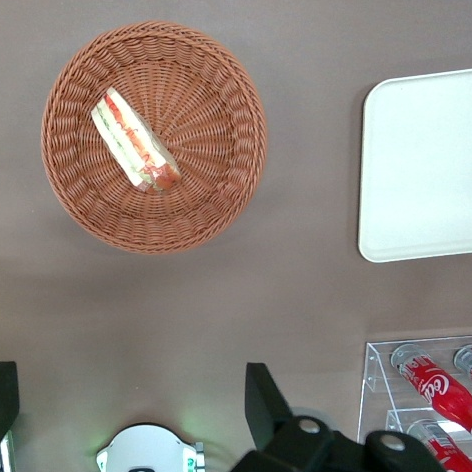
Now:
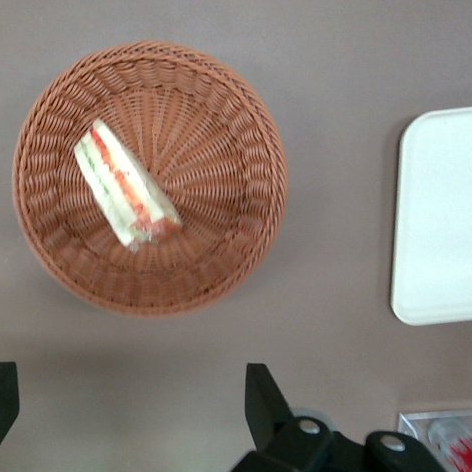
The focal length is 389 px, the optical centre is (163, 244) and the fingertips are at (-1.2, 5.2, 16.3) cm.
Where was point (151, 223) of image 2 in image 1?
[156, 168]
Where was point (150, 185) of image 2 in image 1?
[154, 141]
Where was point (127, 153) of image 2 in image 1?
[135, 114]
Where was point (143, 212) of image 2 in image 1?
[150, 159]
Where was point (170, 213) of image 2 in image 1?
[171, 163]
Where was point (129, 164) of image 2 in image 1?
[137, 123]
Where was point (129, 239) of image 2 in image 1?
[138, 181]
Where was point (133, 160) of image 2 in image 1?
[140, 120]
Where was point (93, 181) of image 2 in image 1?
[108, 137]
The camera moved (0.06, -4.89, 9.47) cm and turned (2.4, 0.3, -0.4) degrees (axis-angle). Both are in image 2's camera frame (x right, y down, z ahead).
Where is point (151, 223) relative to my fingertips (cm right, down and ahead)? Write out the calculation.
In image 1: (156, 168)
Lens distortion: small
With the camera's turn undone = (156, 168) rotated by (-2.4, -0.3, 0.4) degrees = (154, 185)
Disparity in y = 185 - 223 = -38 px
Pixels from centre = 185 - 244 = -59 px
Depth = (focal length * move down - pixels from centre * move ahead) / disparity = (389 * (-4.89) - (-59) * 9.47) / (-38) = (-1902.21 - (-558.73)) / (-38) = -1343.48 / (-38) = 35.4 cm
Right of the camera = (x - centre x) * depth / focal length = (151 - 163) * 35.4 / 389 = -1.1 cm
Down from the camera = (y - centre y) * depth / focal length = (223 - 244) * 35.4 / 389 = -1.9 cm
From the fingertips = (right, down, depth) - fingertips = (-1.1, -1.9, 35.4) - (-1.2, 5.2, 16.3) = (0.1, -7.1, 19.1) cm
Between the fingers? no
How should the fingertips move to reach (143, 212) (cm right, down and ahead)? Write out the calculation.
In image 1: (150, 159)
Lens distortion: small
With the camera's turn undone = (150, 159) rotated by (-2.4, -0.3, 0.4) degrees = (149, 176)
Disparity in y = 176 - 212 = -36 px
Pixels from centre = 176 - 244 = -68 px
Depth = (focal length * move down - pixels from centre * move ahead) / disparity = (389 * (-4.89) - (-68) * 9.47) / (-36) = (-1902.21 - (-643.96)) / (-36) = -1258.25 / (-36) = 35.0 cm
Right of the camera = (x - centre x) * depth / focal length = (143 - 163) * 35.0 / 389 = -1.8 cm
Down from the camera = (y - centre y) * depth / focal length = (212 - 244) * 35.0 / 389 = -2.9 cm
From the fingertips = (right, down, depth) - fingertips = (-1.8, -2.9, 35.0) - (-1.2, 5.2, 16.3) = (-0.6, -8.1, 18.7) cm
Between the fingers? no
